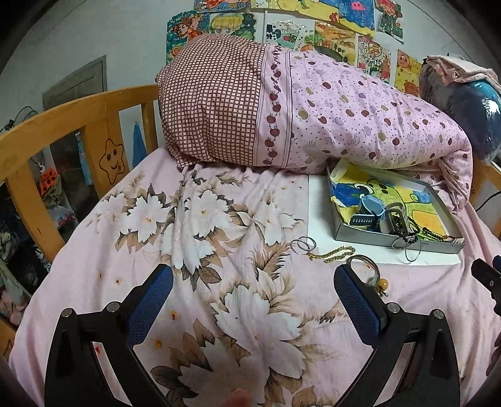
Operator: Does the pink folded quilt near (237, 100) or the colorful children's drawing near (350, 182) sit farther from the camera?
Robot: The colorful children's drawing
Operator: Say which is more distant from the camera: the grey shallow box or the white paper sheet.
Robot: The white paper sheet
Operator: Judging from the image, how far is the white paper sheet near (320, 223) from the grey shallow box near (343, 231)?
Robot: 48 millimeters
